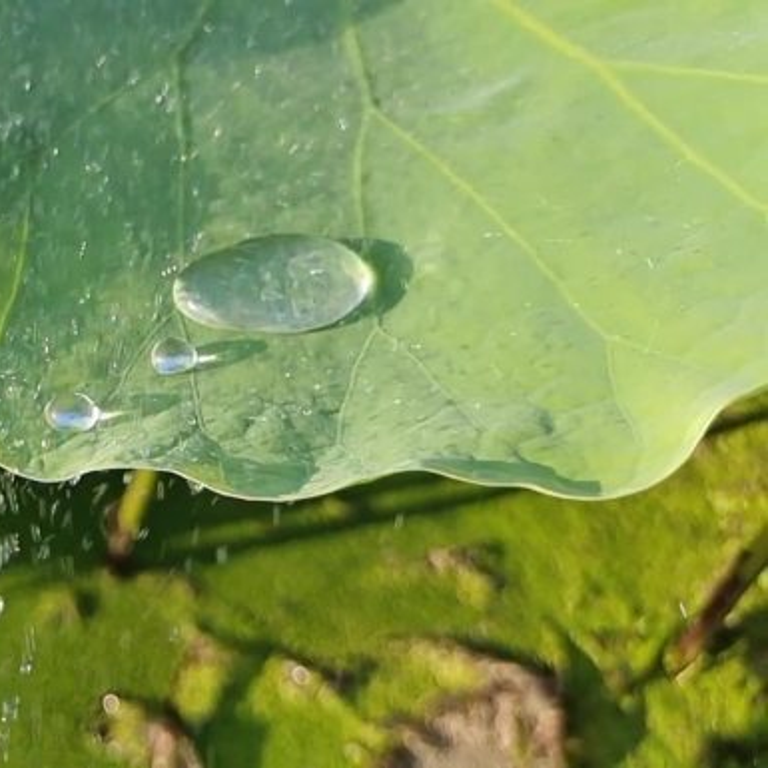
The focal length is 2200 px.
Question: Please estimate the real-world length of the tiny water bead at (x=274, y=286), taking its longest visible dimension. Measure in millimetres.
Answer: The span of the tiny water bead at (x=274, y=286) along its longest direction is 27 mm.

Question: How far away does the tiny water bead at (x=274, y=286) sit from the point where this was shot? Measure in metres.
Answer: The z-distance from the camera to the tiny water bead at (x=274, y=286) is 0.294 m.

